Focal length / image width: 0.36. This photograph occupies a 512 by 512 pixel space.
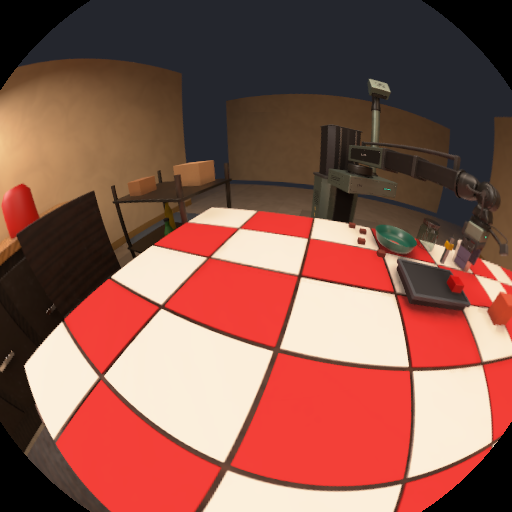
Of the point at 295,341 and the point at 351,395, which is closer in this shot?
the point at 351,395

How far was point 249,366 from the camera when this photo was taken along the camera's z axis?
0.800 feet

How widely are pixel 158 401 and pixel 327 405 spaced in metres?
0.241

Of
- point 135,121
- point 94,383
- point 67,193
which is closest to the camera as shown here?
point 94,383

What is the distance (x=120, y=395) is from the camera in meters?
0.176

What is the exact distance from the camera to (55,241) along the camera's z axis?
48.1 centimetres

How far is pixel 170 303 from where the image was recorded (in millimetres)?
353

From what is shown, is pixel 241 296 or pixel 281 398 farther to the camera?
pixel 241 296

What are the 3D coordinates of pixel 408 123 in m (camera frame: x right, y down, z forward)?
(4.289, -3.727, 2.894)

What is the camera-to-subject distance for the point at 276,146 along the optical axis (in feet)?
15.854

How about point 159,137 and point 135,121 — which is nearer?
point 135,121

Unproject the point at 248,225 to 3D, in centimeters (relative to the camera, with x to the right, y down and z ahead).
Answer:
(-2.8, -11.3, 67.5)

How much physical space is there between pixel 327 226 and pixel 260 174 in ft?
17.879

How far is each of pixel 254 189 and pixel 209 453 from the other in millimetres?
4777

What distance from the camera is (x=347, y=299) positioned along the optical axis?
1.150 feet

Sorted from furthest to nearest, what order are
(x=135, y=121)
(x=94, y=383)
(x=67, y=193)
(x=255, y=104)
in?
(x=255, y=104)
(x=135, y=121)
(x=67, y=193)
(x=94, y=383)

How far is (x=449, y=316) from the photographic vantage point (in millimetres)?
252

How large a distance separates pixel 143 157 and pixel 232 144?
12.615ft

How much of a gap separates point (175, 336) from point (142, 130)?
121.32 inches

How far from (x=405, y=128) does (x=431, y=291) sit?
5.941 metres

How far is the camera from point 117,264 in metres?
0.876

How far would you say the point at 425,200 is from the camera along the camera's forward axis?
12.426ft

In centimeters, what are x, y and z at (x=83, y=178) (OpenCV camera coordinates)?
(-209.3, -94.0, 137.9)
